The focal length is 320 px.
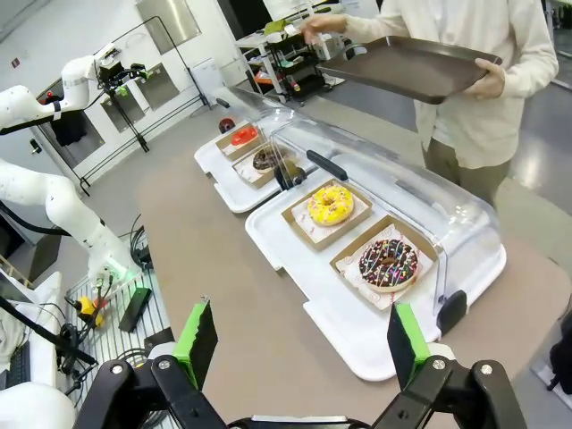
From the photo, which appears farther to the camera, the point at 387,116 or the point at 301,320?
the point at 387,116

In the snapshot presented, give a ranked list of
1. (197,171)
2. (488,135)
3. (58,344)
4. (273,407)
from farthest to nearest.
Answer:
1. (197,171)
2. (488,135)
3. (58,344)
4. (273,407)

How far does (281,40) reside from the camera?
2.715 meters

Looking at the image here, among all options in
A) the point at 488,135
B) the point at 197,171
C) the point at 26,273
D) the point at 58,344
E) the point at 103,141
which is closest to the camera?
the point at 58,344

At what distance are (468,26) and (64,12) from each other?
13.678ft

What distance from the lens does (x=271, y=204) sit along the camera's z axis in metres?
0.715

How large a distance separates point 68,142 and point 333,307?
426.3cm

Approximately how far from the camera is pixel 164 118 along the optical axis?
3.920 meters

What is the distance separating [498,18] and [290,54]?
282.3cm

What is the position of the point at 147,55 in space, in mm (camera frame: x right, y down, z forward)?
(-1730, -2058, 3397)

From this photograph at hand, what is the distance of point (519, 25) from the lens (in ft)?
1.389

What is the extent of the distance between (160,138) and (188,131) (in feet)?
1.734

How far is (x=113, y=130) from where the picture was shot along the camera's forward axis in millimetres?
3694

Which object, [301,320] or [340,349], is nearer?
[340,349]

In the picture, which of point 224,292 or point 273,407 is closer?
point 273,407

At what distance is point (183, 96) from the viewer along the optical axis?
389.6 centimetres

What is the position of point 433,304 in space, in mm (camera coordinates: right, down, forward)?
(216, 122, 435)

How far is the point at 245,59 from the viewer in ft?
11.029

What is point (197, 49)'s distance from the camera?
3643 millimetres

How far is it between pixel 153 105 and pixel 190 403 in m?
4.349

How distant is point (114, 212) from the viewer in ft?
9.480

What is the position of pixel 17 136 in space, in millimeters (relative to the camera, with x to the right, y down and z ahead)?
(-3282, -1044, 2866)

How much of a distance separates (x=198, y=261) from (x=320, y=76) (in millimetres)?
2998
